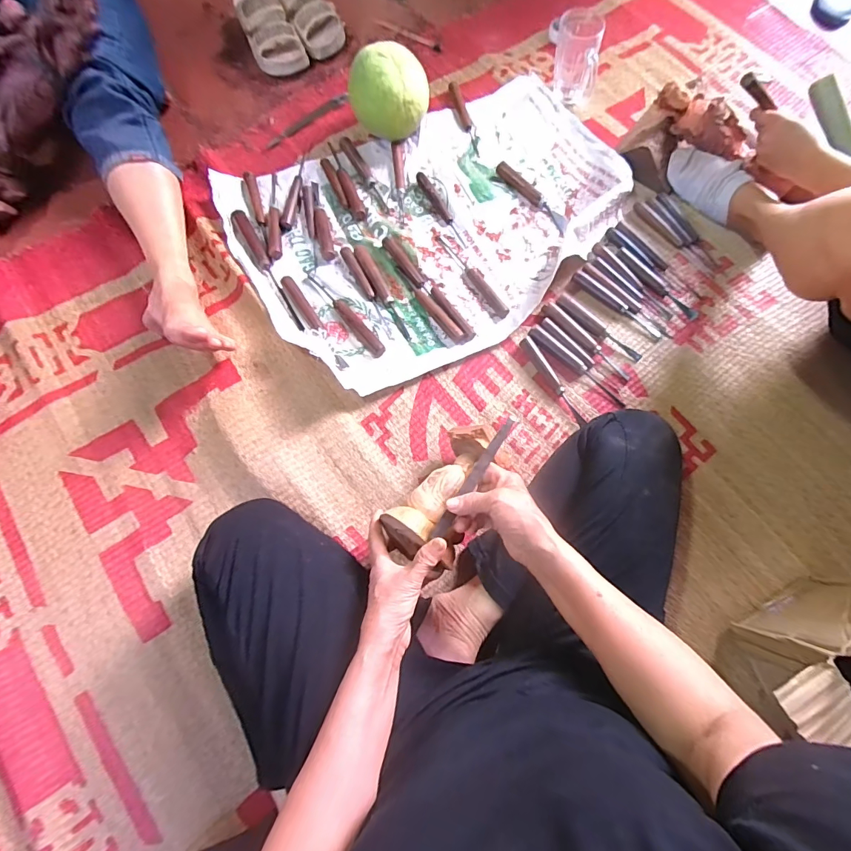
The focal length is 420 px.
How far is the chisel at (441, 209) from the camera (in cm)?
75.5
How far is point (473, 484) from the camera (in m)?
0.47
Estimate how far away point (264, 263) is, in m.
0.70
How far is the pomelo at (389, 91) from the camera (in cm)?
74.0
